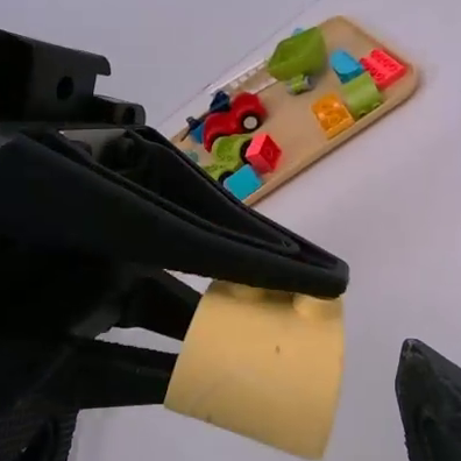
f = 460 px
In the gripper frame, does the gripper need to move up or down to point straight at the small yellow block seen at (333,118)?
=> It's down.
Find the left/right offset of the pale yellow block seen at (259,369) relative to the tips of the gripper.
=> Estimate: 0.4 centimeters to the right.
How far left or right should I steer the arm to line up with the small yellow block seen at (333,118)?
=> 10.1 centimeters to the right, more or less.
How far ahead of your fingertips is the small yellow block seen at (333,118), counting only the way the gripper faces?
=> Close to 39.3 centimeters.
